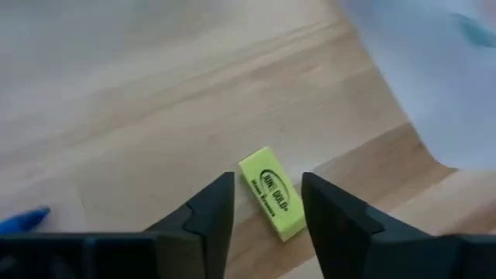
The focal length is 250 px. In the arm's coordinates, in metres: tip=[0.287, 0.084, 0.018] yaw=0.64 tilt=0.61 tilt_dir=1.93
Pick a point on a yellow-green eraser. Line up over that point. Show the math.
Yellow-green eraser: pixel (269, 182)
Going straight down, the gripper lands at: (258, 188)
Offset right in the image ≈ 0.007 m
Offset up in the image ≈ 0.004 m
Image right, in the arm's axes = (cos(yaw), sin(yaw)) = (cos(0.64), sin(0.64)) = (0.802, 0.597)
Image up, in the arm's axes = (-sin(yaw), cos(yaw)) = (-0.597, 0.802)
Move = offset right × image right + offset up × image up = 0.007 × (0.802, 0.597) + 0.004 × (-0.597, 0.802) = (0.003, 0.007) m
Target = tip + move = (0.287, 0.084) + (0.003, 0.007) = (0.290, 0.091) m
Distance to move = √(0.003² + 0.007²) = 0.008 m
Lined up before the move (within 0.02 m)? 0.008 < 0.02, so yes
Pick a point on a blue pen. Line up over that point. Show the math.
Blue pen: pixel (19, 224)
Going straight down, the gripper lands at: (258, 188)
Offset right in the image ≈ -0.113 m
Offset up in the image ≈ -0.017 m
Image right, in the arm's axes = (cos(yaw), sin(yaw)) = (cos(0.64), sin(0.64)) = (0.802, 0.597)
Image up, in the arm's axes = (-sin(yaw), cos(yaw)) = (-0.597, 0.802)
Move = offset right × image right + offset up × image up = -0.113 × (0.802, 0.597) + (-0.017) × (-0.597, 0.802) = (-0.080, -0.081) m
Target = tip + move = (0.287, 0.084) + (-0.080, -0.081) = (0.207, 0.003) m
Distance to move = √((-0.080)² + (-0.081)²) = 0.114 m
Lined up before the move (within 0.02 m)? 0.114 ≥ 0.02, so no
